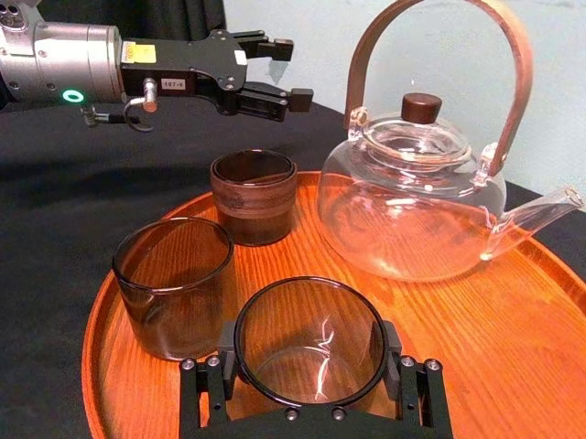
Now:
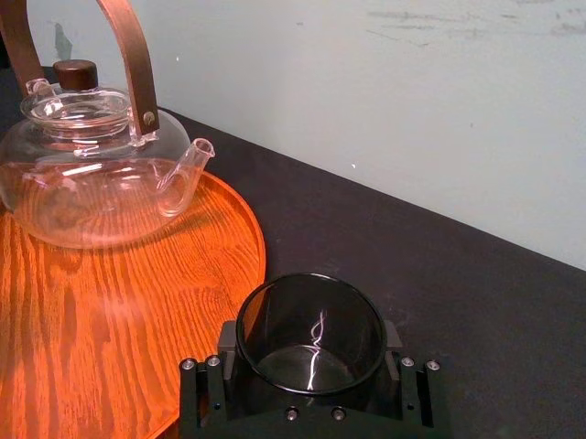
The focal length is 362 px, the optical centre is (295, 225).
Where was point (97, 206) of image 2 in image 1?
[429, 241]
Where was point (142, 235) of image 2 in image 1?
[455, 274]
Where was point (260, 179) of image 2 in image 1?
hidden
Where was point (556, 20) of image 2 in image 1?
out of view
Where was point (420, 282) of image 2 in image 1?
out of view
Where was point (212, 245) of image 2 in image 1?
[523, 296]
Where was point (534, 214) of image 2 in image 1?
out of view
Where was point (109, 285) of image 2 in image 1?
[434, 325]
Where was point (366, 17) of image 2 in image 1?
out of view
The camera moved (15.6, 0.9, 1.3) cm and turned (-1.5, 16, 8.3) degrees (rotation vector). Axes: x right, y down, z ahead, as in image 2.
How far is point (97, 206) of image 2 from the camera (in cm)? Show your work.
In image 1: (429, 241)
Lens distortion: small
With the camera's turn undone = (429, 241) rotated by (1.5, -16, -8.3) degrees = (323, 220)
Disparity in x = 323 − 97 = 226 px
Pixels from centre = 323 − 295 = 28 px
Depth = (focal length × move right − pixels from centre × move ahead) / disparity = (362 × 15.6 − 28 × 1.3) / 226 = (5647.2 − 36.4) / 226 = 5610.8 / 226 = 24.8 cm
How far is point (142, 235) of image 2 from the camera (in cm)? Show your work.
In image 1: (455, 274)
Lens distortion: small
With the camera's turn undone = (455, 274) rotated by (1.5, -16, -8.3) degrees = (349, 246)
Disparity in x = 349 − 142 = 207 px
Pixels from centre = 349 − 295 = 54 px
Depth = (focal length × move right − pixels from centre × move ahead) / disparity = (362 × 15.6 − 54 × 1.3) / 207 = (5647.2 − 70.2) / 207 = 5577 / 207 = 26.9 cm
